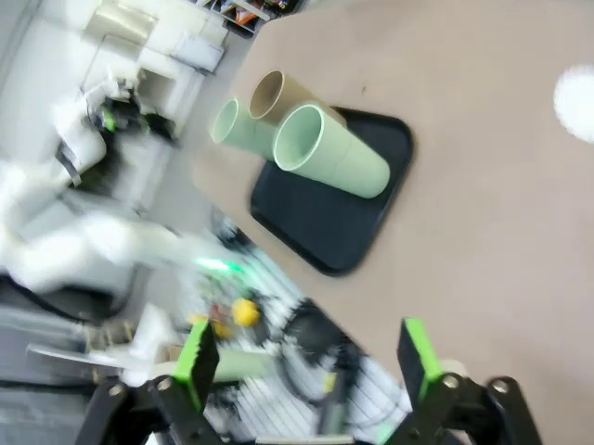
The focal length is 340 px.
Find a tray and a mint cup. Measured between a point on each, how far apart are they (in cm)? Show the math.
Tray: pixel (329, 224), depth ≈ 54.4 cm
Mint cup: pixel (316, 148), depth ≈ 36.9 cm
Offset across the image ≈ 8.6 cm
Depth offset = 54.4 - 36.9 = 17.5 cm
Straight-line distance = √(offset across the image² + depth offset²) = √(8.6² + 17.5²) = 19.5 cm
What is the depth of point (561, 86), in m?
0.294
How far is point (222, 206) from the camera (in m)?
0.835
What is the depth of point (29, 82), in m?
2.657
